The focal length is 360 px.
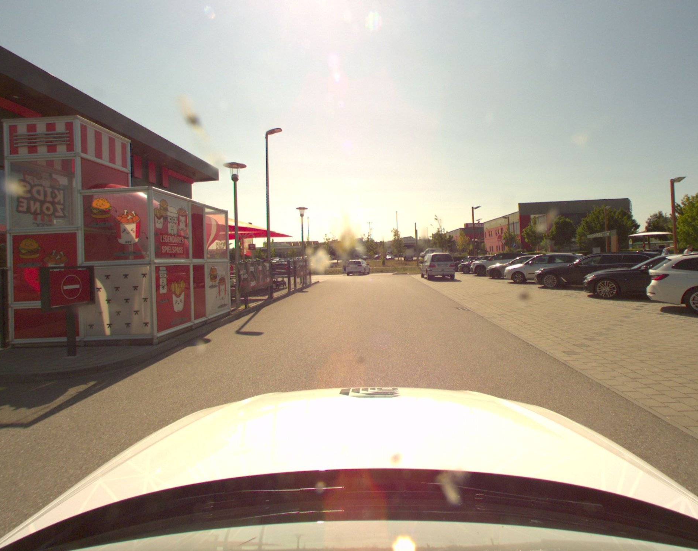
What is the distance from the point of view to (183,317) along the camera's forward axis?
691 centimetres

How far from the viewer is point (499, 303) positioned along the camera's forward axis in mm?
11119

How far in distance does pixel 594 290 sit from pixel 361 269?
2254 cm

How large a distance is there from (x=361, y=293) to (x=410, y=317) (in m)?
5.73

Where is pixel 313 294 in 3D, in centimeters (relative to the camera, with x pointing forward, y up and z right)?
(1430, -72, -136)

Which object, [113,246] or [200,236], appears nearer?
[113,246]

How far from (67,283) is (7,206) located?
2117 mm

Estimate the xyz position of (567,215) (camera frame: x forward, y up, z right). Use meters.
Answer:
(74.16, 12.74, 46.95)

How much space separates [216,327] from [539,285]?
14.4 meters

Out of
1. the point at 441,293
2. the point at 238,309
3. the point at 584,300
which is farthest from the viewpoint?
the point at 441,293

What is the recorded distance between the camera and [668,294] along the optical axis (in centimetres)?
838

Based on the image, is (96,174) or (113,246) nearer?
(96,174)

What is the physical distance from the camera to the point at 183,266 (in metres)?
6.93

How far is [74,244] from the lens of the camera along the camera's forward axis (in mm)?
6101

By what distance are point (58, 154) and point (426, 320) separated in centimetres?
762

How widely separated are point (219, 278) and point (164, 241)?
73.7 inches

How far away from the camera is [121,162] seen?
7.02 meters

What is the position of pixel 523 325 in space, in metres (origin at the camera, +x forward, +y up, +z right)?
(7.68, -1.05, 3.80)

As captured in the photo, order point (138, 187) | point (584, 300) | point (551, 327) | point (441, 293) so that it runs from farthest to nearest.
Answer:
1. point (441, 293)
2. point (584, 300)
3. point (551, 327)
4. point (138, 187)

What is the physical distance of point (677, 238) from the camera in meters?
21.2

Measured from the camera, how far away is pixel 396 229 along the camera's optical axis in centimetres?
6972

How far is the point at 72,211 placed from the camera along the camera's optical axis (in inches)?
287

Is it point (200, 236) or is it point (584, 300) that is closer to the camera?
point (200, 236)
